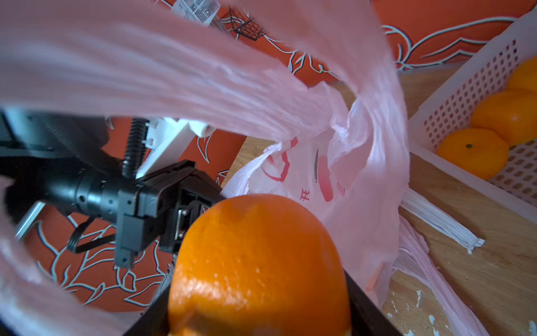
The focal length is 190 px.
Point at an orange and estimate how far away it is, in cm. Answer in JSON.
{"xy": [260, 274], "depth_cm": 5.6}
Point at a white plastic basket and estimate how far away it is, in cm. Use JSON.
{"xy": [442, 116], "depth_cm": 31.1}
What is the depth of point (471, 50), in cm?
40.0
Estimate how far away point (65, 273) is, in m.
0.532
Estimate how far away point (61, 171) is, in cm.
16.6
